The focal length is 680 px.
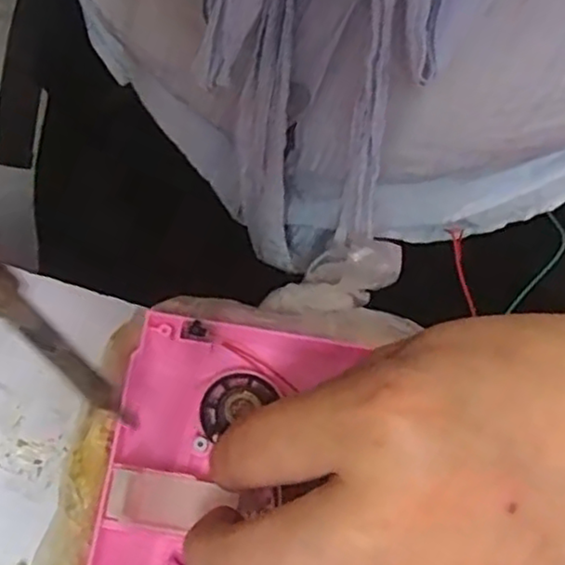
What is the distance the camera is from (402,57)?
217mm

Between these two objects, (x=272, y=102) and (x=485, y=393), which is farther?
(x=272, y=102)

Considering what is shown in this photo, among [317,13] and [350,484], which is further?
[317,13]

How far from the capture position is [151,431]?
0.226 m

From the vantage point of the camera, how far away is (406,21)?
21.0 centimetres

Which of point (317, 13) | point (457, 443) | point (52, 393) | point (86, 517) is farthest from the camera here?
point (52, 393)

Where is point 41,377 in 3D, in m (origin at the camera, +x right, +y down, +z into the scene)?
(-0.097, 0.038, 0.260)

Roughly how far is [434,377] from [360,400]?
1.9 centimetres

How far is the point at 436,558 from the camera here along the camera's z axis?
0.499 feet

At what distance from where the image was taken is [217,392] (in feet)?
0.758

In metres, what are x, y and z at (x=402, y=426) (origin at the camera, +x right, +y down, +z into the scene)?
(0.027, 0.033, 0.157)

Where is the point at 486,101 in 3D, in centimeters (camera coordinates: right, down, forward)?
(6.9, -6.1, 24.5)

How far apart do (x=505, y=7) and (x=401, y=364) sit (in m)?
0.121

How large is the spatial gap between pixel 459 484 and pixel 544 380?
0.036 metres

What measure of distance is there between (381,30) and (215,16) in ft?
0.165

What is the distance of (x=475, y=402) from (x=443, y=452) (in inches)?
0.60

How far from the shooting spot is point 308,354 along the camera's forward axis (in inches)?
9.70

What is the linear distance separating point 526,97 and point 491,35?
0.090 ft

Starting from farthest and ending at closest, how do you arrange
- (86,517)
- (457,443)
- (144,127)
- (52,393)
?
(144,127), (52,393), (86,517), (457,443)

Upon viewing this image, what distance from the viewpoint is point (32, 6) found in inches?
15.41

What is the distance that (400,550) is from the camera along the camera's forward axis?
151 millimetres

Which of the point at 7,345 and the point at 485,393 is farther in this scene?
the point at 7,345

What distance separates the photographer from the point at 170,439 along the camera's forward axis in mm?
226
